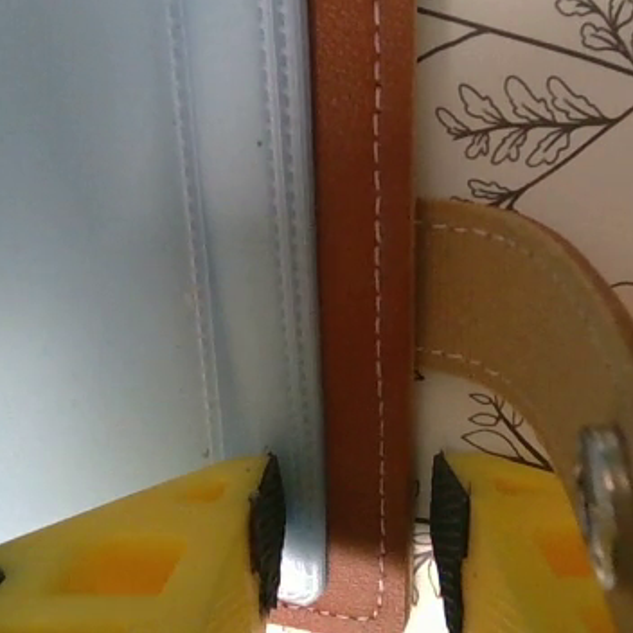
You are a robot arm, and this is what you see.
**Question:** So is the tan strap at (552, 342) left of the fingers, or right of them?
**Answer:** Right.

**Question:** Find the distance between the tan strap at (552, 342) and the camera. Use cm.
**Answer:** Around 7.4 centimetres.

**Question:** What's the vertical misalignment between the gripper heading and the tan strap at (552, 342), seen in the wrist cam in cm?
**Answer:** Up: 2.8 centimetres.

